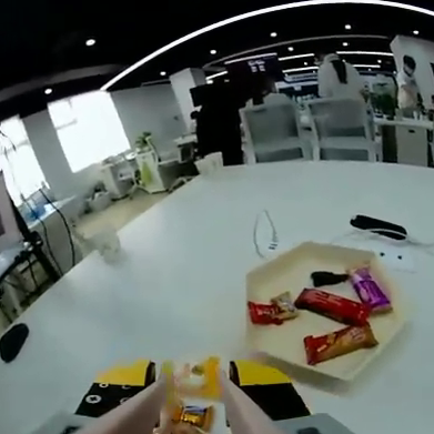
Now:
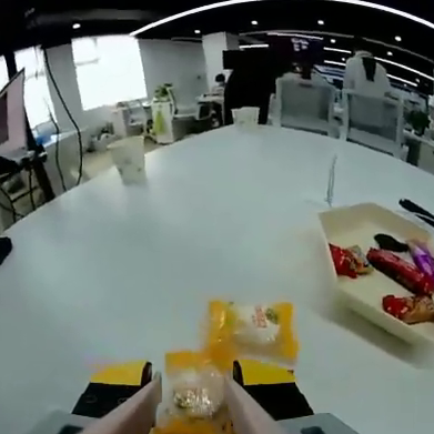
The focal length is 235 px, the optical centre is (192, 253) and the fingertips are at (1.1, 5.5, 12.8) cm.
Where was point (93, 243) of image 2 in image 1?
[86, 324]
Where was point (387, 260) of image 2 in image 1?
[315, 300]
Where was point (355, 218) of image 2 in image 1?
[290, 261]
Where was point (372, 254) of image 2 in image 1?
[301, 297]
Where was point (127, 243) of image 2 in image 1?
[108, 322]
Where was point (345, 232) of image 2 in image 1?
[279, 279]
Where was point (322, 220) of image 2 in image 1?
[247, 280]
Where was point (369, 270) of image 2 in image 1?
[295, 314]
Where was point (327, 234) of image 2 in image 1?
[250, 293]
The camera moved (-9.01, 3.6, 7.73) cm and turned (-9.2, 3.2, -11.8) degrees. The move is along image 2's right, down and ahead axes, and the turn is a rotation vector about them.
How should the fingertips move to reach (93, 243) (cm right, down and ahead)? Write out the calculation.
Match in image 1: (86, 324)
Lens distortion: too large to triangulate
Depth by eye ≈ 29.4 cm
Right of the camera ≈ -13.1 cm
Down from the camera ≈ -1.3 cm
Offset = (right, down, depth) - fingertips = (-13.1, -1.3, 29.4) - (1.1, 5.5, 12.8) = (-14.2, -6.8, 16.6) cm
Between the fingers? no
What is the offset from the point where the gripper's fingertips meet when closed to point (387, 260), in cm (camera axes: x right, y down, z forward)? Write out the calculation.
Match in image 1: (315, 300)
Lens distortion: too large to triangulate
Depth by eye ≈ 18.8 cm
Right of the camera ≈ 21.1 cm
Down from the camera ≈ 0.8 cm
Offset = (right, down, depth) - fingertips = (21.1, 0.8, 18.8) - (1.1, 5.5, 12.8) = (20.0, -4.7, 6.0) cm
Between the fingers? no
